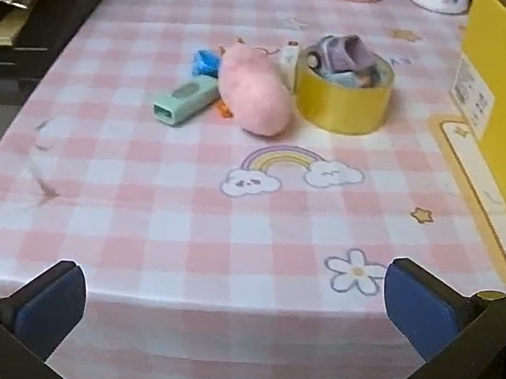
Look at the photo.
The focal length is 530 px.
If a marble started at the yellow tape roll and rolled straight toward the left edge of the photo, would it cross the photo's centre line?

yes

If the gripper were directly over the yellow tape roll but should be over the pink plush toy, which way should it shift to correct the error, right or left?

left

